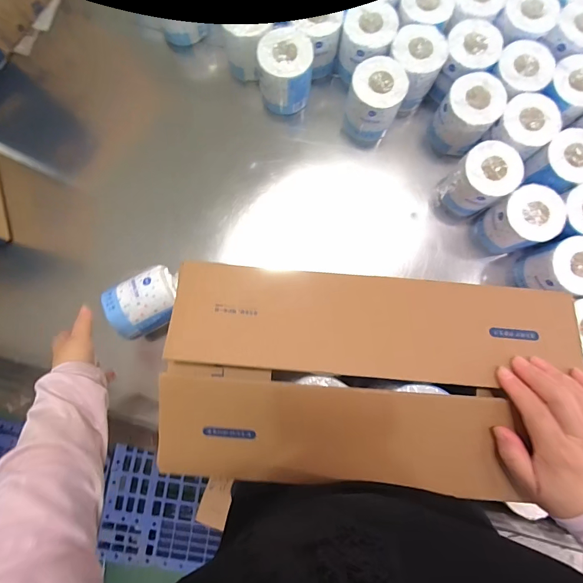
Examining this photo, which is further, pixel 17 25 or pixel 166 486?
pixel 166 486

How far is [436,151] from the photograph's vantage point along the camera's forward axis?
0.718 m

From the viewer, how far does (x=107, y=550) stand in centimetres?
120.2

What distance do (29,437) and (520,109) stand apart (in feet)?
2.790

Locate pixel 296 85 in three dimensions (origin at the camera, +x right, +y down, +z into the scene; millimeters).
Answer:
(9, -373, 641)

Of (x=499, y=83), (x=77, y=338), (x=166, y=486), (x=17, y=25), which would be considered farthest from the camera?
(x=166, y=486)

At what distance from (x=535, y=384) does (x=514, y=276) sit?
1.590ft

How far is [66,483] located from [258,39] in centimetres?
71.6

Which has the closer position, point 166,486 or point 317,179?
point 317,179

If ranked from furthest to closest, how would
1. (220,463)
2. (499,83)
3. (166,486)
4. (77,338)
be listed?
(166,486), (499,83), (77,338), (220,463)

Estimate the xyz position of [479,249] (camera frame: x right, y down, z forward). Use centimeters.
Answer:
(37.4, -8.4, 70.5)

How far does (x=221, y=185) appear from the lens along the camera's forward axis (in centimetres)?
77.0

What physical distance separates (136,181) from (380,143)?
544 millimetres

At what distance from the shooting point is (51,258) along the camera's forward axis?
0.739 meters

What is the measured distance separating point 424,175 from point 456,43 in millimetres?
225

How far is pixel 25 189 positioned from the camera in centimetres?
74.1

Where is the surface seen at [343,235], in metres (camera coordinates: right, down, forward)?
(0.111, -0.120, 0.754)

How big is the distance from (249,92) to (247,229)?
29.5cm

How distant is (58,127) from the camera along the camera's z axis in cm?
86.1

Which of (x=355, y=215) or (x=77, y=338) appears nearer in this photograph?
(x=77, y=338)

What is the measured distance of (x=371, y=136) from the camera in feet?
2.290

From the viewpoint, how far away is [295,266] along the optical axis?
768mm

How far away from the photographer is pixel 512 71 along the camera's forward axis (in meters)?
0.624
